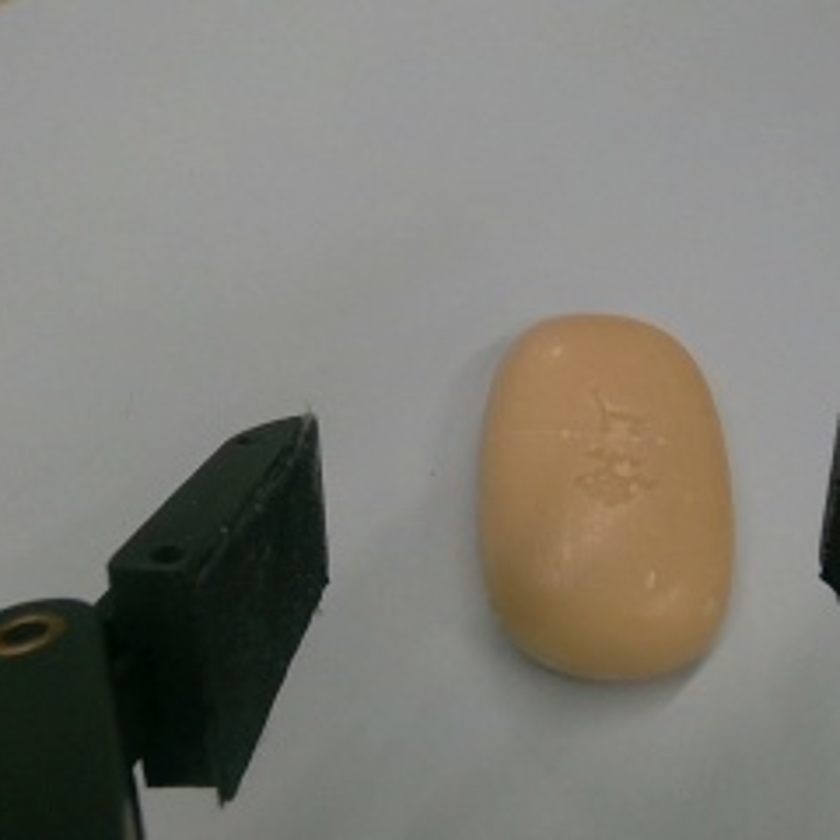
Grasp planning: width of the peach soap bar in m? Return JSON. -> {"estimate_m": 0.054}
Measure longest side of the peach soap bar. Report lengths in m. Return JSON. -> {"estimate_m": 0.085}
